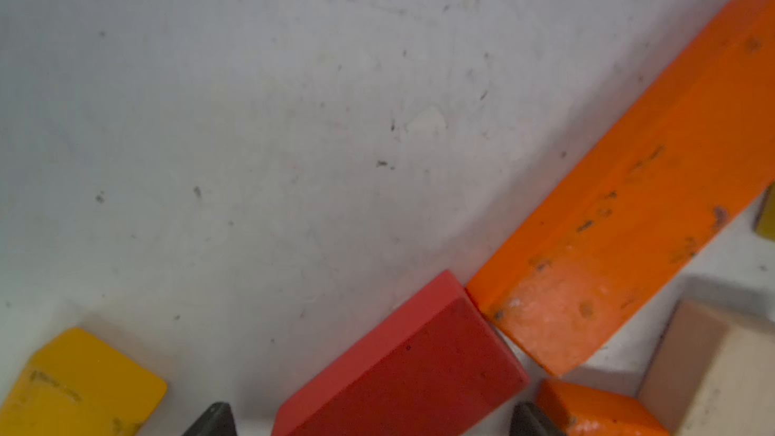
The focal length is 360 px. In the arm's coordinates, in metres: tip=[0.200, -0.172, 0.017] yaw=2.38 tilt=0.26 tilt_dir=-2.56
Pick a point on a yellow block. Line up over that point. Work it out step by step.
Yellow block: pixel (83, 397)
Spot straight below the gripper: (364, 418)
Gap right in the image ≈ -0.067 m
Gap up in the image ≈ 0.014 m
Image right, in the arm's axes = (cos(yaw), sin(yaw)) = (cos(2.38), sin(2.38)) = (-0.724, 0.690)
Image up, in the arm's axes = (-sin(yaw), cos(yaw)) = (-0.690, -0.724)
Move = gap right * image right + gap up * image up = -0.067 * (-0.724, 0.690) + 0.014 * (-0.690, -0.724) = (0.039, -0.056) m
Target = tip + move = (0.200, -0.172) + (0.039, -0.056) = (0.239, -0.228) m
Length of the move = sqrt(0.039^2 + (-0.056)^2) = 0.068 m
Lined up to begin with (within 0.02 m)? 0.068 >= 0.02, so no
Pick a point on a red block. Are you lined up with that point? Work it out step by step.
Red block: pixel (432, 370)
Spot straight below the gripper: (364, 418)
Gap right in the image ≈ 0.016 m
Gap up in the image ≈ 0.017 m
Image right, in the arm's axes = (cos(yaw), sin(yaw)) = (cos(2.38), sin(2.38)) = (-0.724, 0.690)
Image up, in the arm's axes = (-sin(yaw), cos(yaw)) = (-0.690, -0.724)
Move = gap right * image right + gap up * image up = 0.016 * (-0.724, 0.690) + 0.017 * (-0.690, -0.724) = (-0.023, -0.001) m
Target = tip + move = (0.200, -0.172) + (-0.023, -0.001) = (0.177, -0.173) m
Length of the move = sqrt((-0.023)^2 + (-0.001)^2) = 0.023 m
Lined up (within 0.02 m)? 0.023 >= 0.02, so no
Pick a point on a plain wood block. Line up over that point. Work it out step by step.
Plain wood block: pixel (735, 370)
Spot straight below the gripper: (364, 418)
Gap right in the image ≈ 0.091 m
Gap up in the image ≈ 0.016 m
Image right, in the arm's axes = (cos(yaw), sin(yaw)) = (cos(2.38), sin(2.38)) = (-0.724, 0.690)
Image up, in the arm's axes = (-sin(yaw), cos(yaw)) = (-0.690, -0.724)
Move = gap right * image right + gap up * image up = 0.091 * (-0.724, 0.690) + 0.016 * (-0.690, -0.724) = (-0.077, 0.051) m
Target = tip + move = (0.200, -0.172) + (-0.077, 0.051) = (0.123, -0.121) m
Length of the move = sqrt((-0.077)^2 + 0.051^2) = 0.092 m
Lined up to begin with (within 0.02 m)? 0.092 >= 0.02, so no
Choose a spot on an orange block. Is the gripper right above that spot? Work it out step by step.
Orange block: pixel (753, 92)
Spot straight below the gripper: (364, 418)
Gap right in the image ≈ 0.080 m
Gap up in the image ≈ 0.077 m
Image right, in the arm's axes = (cos(yaw), sin(yaw)) = (cos(2.38), sin(2.38)) = (-0.724, 0.690)
Image up, in the arm's axes = (-sin(yaw), cos(yaw)) = (-0.690, -0.724)
Move = gap right * image right + gap up * image up = 0.080 * (-0.724, 0.690) + 0.077 * (-0.690, -0.724) = (-0.111, -0.001) m
Target = tip + move = (0.200, -0.172) + (-0.111, -0.001) = (0.089, -0.173) m
Length of the move = sqrt((-0.111)^2 + (-0.001)^2) = 0.111 m
Lined up (within 0.02 m)? 0.111 >= 0.02, so no
